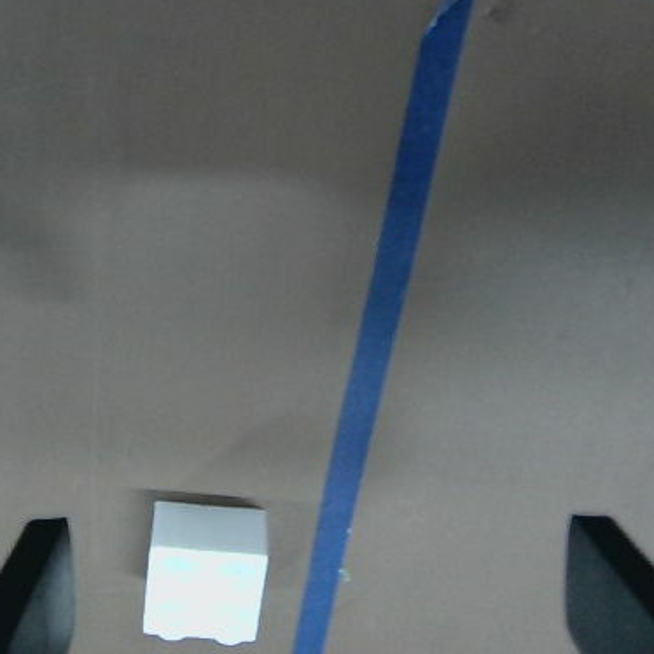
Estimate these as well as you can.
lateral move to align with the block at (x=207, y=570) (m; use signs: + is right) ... -0.027
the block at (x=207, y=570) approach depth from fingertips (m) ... 0.060
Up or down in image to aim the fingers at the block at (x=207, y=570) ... down
